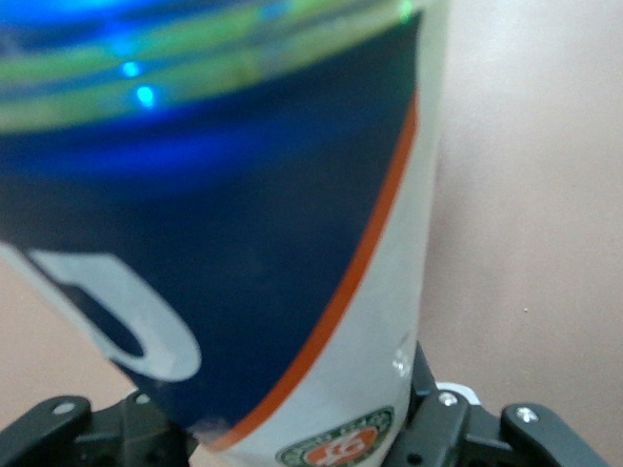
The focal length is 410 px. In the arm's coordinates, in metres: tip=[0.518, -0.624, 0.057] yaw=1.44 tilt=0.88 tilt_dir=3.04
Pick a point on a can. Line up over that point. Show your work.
Can: at (241, 225)
Spot straight below the gripper: (324, 420)
Error right in the picture: about 0.003 m
Error up in the picture: about -0.036 m, ignoring height (the point only appears above the landing spot because of the viewpoint)
Picture right, in the arm's axes = (cos(yaw), sin(yaw)) = (cos(1.44), sin(1.44)) = (0.130, 0.991)
Picture up, in the arm's axes = (-sin(yaw), cos(yaw)) = (-0.991, 0.130)
Move = error right * picture right + error up * picture up = 0.003 * (0.130, 0.991) + (-0.036) * (-0.991, 0.130) = (0.036, -0.002) m
Target = tip + move = (0.518, -0.624) + (0.036, -0.002) = (0.554, -0.626) m
Distance to move = sqrt(0.036^2 + (-0.002)^2) = 0.036 m
Lined up before moving (within 0.02 m)? 0.036 >= 0.02, so no
